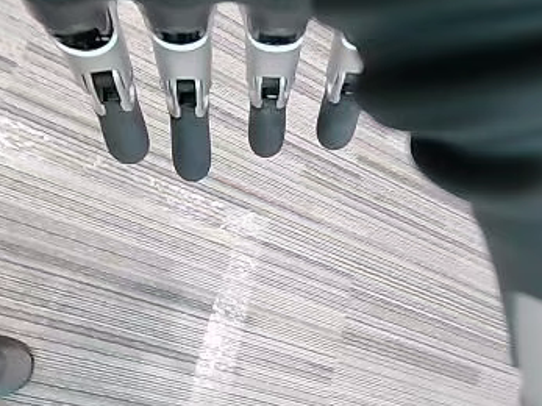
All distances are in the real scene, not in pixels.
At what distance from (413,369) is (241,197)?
39.4 centimetres

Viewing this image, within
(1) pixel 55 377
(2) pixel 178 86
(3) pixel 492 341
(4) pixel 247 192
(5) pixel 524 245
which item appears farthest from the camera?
(3) pixel 492 341

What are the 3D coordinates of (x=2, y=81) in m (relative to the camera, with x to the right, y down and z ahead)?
(-0.295, -0.133, 0.502)

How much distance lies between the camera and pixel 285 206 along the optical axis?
668 mm

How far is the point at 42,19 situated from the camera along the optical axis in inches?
4.03

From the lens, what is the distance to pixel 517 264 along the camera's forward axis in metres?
0.064

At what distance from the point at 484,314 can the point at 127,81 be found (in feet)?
2.850

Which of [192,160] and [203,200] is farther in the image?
[203,200]

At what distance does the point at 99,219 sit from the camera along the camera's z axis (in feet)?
1.747

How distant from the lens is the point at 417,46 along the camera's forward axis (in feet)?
0.173

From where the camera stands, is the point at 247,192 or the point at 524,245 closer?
the point at 524,245

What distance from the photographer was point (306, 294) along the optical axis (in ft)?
2.186

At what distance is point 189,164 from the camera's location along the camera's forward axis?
0.581ft

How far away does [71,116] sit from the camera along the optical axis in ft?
1.751

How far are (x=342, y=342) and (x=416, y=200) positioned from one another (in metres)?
0.277

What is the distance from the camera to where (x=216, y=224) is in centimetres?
60.9

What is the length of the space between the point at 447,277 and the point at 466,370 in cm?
16.1

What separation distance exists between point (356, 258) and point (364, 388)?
0.627ft

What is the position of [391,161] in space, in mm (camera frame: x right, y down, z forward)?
(194, -67, 791)

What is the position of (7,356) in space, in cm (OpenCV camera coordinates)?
(-26.1, 15.2, 43.9)

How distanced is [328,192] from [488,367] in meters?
0.443

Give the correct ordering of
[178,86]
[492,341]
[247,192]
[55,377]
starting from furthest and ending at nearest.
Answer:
1. [492,341]
2. [247,192]
3. [55,377]
4. [178,86]

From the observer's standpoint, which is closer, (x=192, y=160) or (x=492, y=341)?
(x=192, y=160)
